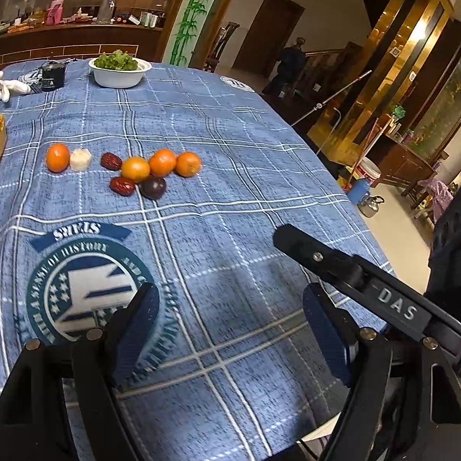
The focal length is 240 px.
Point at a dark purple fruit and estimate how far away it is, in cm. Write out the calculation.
Pixel: (153, 187)
Edge pixels: (139, 188), (166, 188)
Size in the image = 166 - 139 = 27 px
True size ~ 3.0 cm
Distance from the camera = focal length * true size / size in the image = 240 * 3.0 / 27 = 26.7 cm
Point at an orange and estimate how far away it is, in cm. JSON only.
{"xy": [163, 159], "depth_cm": 26.5}
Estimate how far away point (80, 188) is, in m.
0.223
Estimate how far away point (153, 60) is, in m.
0.995
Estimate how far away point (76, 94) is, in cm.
34.0
